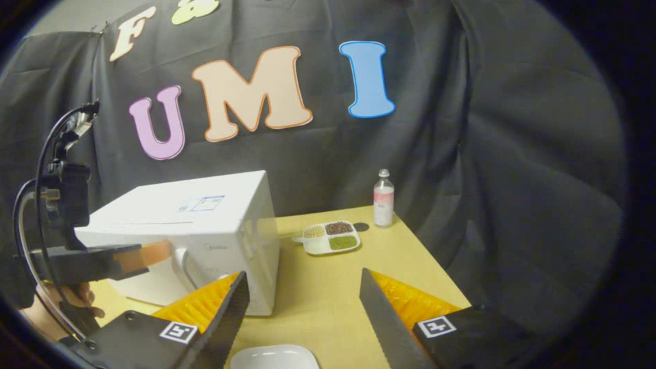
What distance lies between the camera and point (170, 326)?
0.178 feet

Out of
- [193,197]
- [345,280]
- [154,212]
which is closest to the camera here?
[154,212]

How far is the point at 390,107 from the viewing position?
2.166ft

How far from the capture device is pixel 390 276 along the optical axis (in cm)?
44.8

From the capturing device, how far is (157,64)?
50.3 centimetres

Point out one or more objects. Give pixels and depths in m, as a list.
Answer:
- wooden table (327, 302): 0.391 m

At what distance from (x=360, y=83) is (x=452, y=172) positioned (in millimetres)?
521

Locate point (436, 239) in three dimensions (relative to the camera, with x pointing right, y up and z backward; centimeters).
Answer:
(48.3, -26.6, -84.8)

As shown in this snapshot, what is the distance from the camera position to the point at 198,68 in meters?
0.540

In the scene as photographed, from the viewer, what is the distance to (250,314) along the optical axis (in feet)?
1.061

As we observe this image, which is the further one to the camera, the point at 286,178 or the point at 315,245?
the point at 286,178

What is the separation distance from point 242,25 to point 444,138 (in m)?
0.845

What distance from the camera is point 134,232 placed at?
25.1cm

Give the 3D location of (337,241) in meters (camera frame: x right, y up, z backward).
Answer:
(0.031, -0.179, -0.595)

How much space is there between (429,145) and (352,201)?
365 millimetres

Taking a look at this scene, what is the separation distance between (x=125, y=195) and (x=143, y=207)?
201mm

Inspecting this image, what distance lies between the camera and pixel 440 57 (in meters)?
0.575

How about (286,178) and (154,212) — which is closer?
(154,212)
